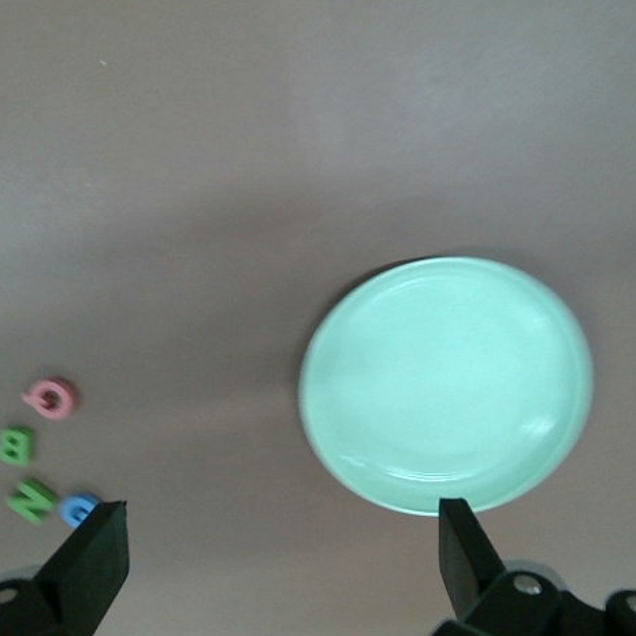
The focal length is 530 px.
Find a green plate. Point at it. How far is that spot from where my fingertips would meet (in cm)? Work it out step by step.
Where the fingertips would meet: at (282, 509), depth ≈ 16.4 cm
Green plate: at (446, 376), depth ≈ 39.1 cm
Ahead = object depth - fingertip depth = 39.1 - 16.4 = 22.7 cm
Right of the fingertips ≈ 10.6 cm
Down from the fingertips ≈ -1.5 cm
Distance = sqrt(ahead^2 + right^2 + down^2) = sqrt(22.7^2 + 10.6^2 + (-1.5)^2) = 25.1 cm
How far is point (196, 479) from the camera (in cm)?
43.2
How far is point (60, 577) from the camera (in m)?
0.113
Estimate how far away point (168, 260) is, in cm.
38.3
